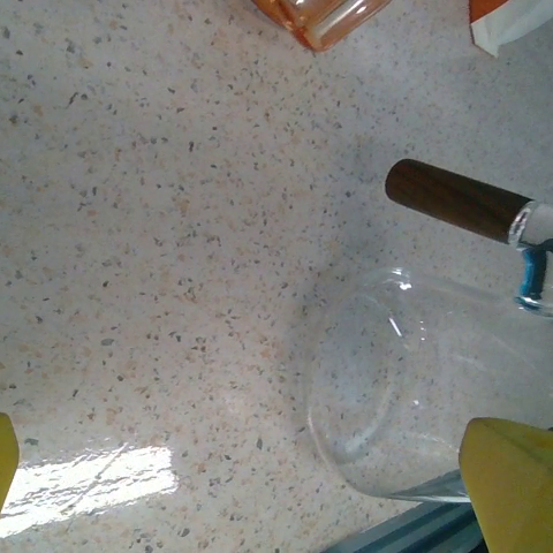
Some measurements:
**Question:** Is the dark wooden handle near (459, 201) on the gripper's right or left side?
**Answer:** Right.

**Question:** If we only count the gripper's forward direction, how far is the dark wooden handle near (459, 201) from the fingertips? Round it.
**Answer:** 12 centimeters.

